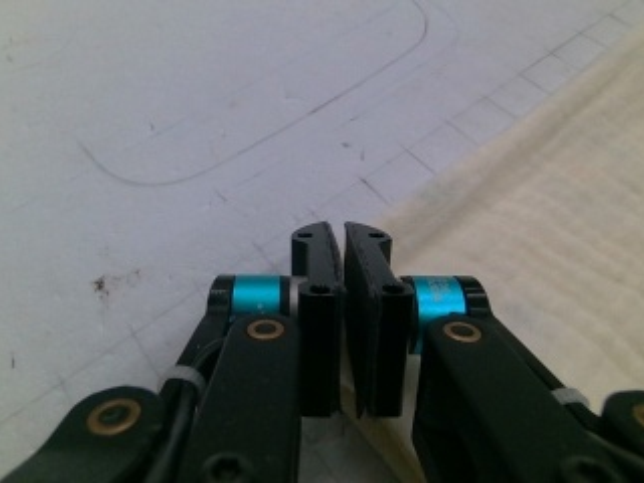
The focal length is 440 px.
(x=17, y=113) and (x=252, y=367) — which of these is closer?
(x=252, y=367)

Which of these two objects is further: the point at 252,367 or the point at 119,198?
the point at 119,198

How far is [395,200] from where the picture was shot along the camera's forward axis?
13.4cm

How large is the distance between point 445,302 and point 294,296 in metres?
0.027

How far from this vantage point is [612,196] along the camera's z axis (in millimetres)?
138

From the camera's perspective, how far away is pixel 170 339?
0.110 meters

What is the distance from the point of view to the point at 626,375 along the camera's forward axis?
0.111m

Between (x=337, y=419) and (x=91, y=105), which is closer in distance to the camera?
(x=337, y=419)

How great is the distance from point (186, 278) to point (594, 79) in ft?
0.527

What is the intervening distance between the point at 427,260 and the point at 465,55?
93 millimetres

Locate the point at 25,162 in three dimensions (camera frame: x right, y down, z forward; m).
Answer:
(-0.097, -0.026, 0.137)

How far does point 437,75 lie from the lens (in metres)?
0.164

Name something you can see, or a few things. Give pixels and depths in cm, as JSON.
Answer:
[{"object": "cloth", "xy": [572, 220], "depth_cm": 13.3}]

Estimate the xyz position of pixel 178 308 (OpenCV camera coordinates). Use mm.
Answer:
(-38, 18, 114)

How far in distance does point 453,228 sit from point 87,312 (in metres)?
0.105

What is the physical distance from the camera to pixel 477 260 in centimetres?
12.5

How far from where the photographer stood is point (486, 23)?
181mm

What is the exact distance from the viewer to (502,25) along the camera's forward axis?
18.1 centimetres
